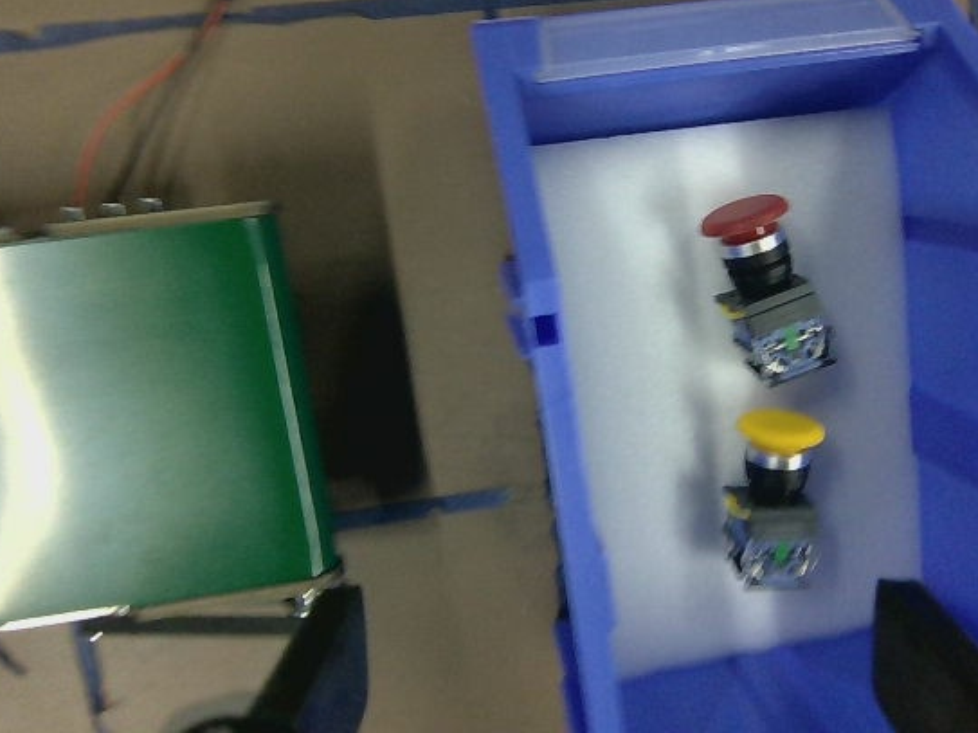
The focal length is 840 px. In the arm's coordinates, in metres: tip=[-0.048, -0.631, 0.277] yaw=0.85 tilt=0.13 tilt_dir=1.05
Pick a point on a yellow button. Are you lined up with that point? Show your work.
Yellow button: pixel (775, 431)
Spot straight below the gripper: (513, 371)
Error right in the image ≈ 0.122 m
Error up in the image ≈ -0.028 m
Image right, in the arm's axes = (cos(yaw), sin(yaw)) = (cos(0.85), sin(0.85)) = (0.660, 0.751)
Image up, in the arm's axes = (-sin(yaw), cos(yaw)) = (-0.751, 0.660)
Move = error right * image right + error up * image up = 0.122 * (0.660, 0.751) + (-0.028) * (-0.751, 0.660) = (0.102, 0.073) m
Target = tip + move = (-0.048, -0.631) + (0.102, 0.073) = (0.054, -0.558) m
Length of the move = sqrt(0.102^2 + 0.073^2) = 0.125 m
Lined up (within 0.02 m)? 0.125 >= 0.02, so no
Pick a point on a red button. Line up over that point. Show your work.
Red button: pixel (742, 220)
Spot straight below the gripper: (513, 371)
Error right in the image ≈ 0.102 m
Error up in the image ≈ 0.073 m
Image right, in the arm's axes = (cos(yaw), sin(yaw)) = (cos(0.85), sin(0.85)) = (0.660, 0.751)
Image up, in the arm's axes = (-sin(yaw), cos(yaw)) = (-0.751, 0.660)
Move = error right * image right + error up * image up = 0.102 * (0.660, 0.751) + 0.073 * (-0.751, 0.660) = (0.012, 0.125) m
Target = tip + move = (-0.048, -0.631) + (0.012, 0.125) = (-0.036, -0.506) m
Length of the move = sqrt(0.012^2 + 0.125^2) = 0.126 m
Already lined up (within 0.02 m)? 0.126 >= 0.02, so no
